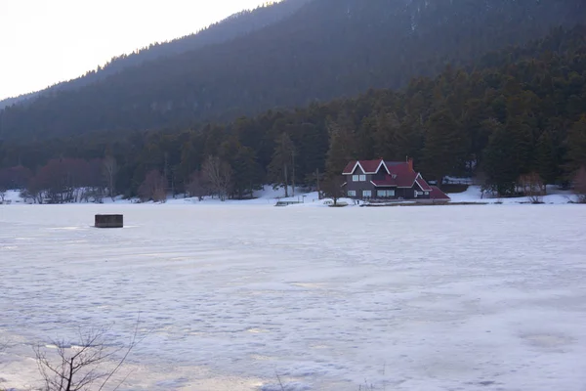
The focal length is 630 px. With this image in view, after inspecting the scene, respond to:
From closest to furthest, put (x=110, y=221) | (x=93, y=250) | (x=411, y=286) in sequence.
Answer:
1. (x=411, y=286)
2. (x=93, y=250)
3. (x=110, y=221)

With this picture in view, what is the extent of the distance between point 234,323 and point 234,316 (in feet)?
1.67

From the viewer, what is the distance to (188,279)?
566 inches

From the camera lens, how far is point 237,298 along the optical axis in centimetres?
1166

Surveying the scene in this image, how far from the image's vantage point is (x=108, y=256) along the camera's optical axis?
63.7 feet

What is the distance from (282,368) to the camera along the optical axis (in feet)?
23.8

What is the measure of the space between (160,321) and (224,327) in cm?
115

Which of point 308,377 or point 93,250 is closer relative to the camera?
point 308,377

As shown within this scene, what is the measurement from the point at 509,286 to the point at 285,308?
490cm

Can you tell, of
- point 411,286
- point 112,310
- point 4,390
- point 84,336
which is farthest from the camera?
point 411,286

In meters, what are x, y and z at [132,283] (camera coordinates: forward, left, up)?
(13.59, 3.46, -1.90)

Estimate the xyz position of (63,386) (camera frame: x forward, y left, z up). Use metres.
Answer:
(6.46, 2.35, -1.96)

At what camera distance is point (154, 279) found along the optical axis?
14375 mm

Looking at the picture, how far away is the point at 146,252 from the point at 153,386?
14.4 metres

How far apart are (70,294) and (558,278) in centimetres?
1015

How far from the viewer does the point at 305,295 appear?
469 inches

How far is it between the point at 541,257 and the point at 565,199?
6649 cm

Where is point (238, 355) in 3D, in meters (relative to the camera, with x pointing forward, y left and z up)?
(7.75, 0.67, -1.96)

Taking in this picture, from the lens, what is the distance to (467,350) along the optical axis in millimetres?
7840

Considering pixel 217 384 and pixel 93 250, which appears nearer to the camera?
pixel 217 384

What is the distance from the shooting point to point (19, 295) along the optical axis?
1209cm

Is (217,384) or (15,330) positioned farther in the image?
(15,330)

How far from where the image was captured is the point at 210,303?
11203 millimetres
